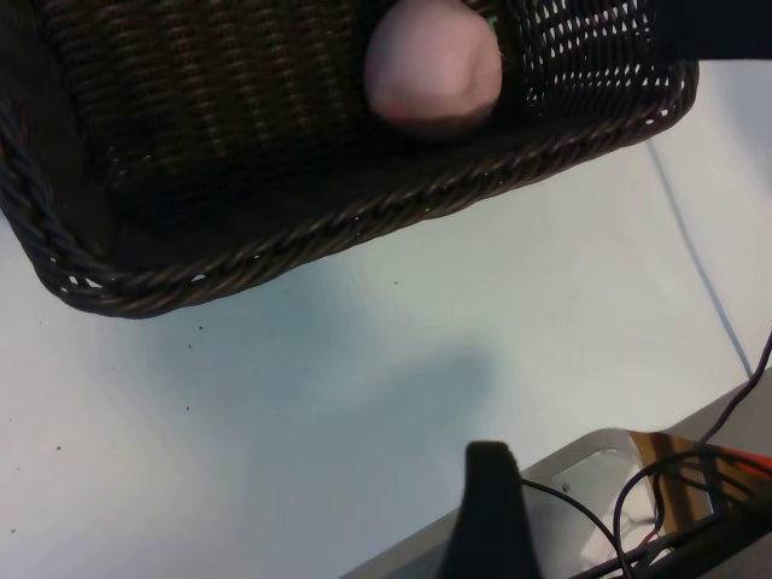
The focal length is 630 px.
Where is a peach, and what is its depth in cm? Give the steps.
Pixel: (433, 63)
Edge pixels: (364, 69), (502, 69)
Size in pixels = 502 − 364 = 138 px
Actual size ≈ 7.1 cm
Depth = focal length × actual size / size in pixels = 630 × 7.1 / 138 = 32.4 cm
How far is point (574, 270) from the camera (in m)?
0.40
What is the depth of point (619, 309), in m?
0.41
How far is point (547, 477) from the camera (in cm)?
39.5
